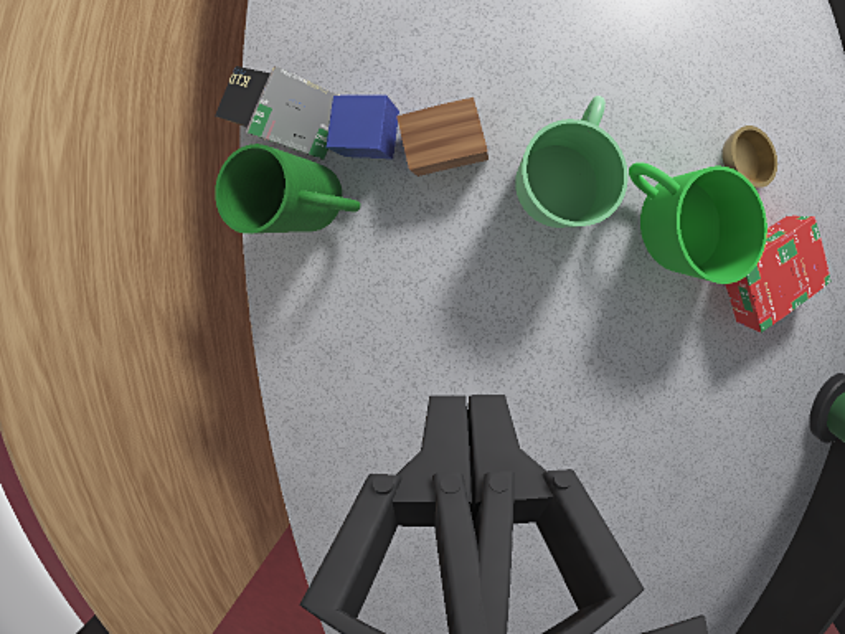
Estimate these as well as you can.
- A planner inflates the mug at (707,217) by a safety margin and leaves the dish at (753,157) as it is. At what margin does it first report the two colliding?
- around 30 mm
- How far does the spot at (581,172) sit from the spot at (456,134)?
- around 118 mm
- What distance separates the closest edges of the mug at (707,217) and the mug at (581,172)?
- around 17 mm
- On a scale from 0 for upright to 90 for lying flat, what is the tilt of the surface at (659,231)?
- around 0 deg
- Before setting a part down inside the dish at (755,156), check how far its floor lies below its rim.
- around 23 mm
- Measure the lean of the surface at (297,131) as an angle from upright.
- around 34 deg
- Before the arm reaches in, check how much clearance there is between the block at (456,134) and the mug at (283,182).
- around 49 mm
